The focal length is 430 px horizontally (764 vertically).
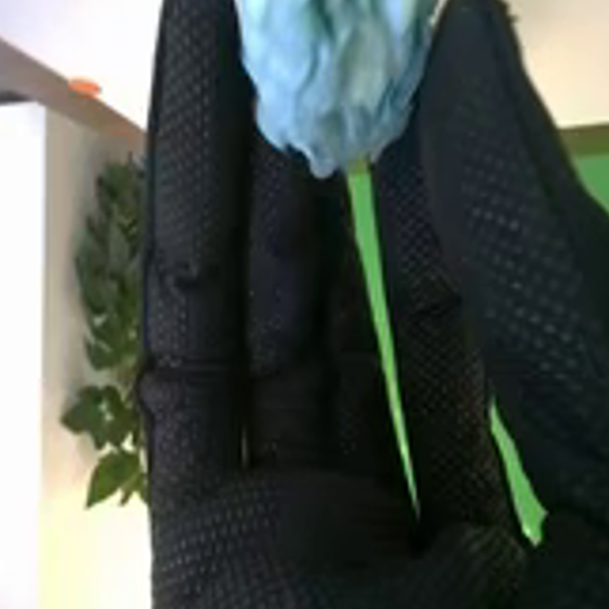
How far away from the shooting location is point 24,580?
268.7cm

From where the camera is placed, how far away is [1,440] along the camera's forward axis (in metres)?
2.727

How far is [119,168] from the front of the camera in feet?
9.778

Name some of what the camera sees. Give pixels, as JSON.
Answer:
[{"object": "pale-blue flower", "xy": [338, 5]}]

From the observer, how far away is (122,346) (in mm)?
2939

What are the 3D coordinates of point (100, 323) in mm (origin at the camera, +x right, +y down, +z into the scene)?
(-1314, 63, 2906)

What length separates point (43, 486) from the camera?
274.2 centimetres

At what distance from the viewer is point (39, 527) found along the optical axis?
8.882 ft

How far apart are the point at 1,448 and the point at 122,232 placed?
0.970 meters

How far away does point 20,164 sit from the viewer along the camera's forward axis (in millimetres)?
2749

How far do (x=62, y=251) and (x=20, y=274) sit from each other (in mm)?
227

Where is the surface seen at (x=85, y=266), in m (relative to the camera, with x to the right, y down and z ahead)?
(-1.426, -0.145, 2.928)

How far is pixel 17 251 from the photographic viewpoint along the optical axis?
8.988 ft
